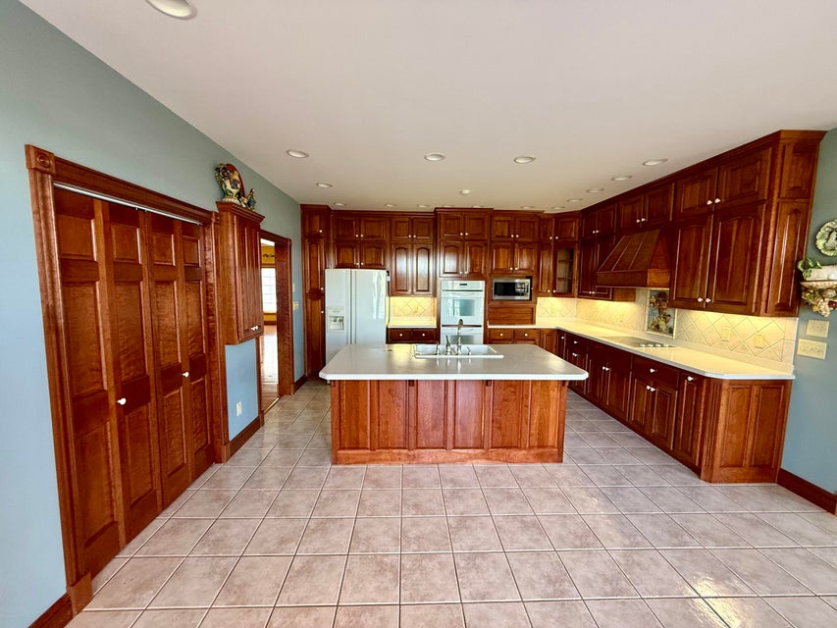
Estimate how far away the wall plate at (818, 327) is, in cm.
254.9
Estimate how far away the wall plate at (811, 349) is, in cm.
259.3
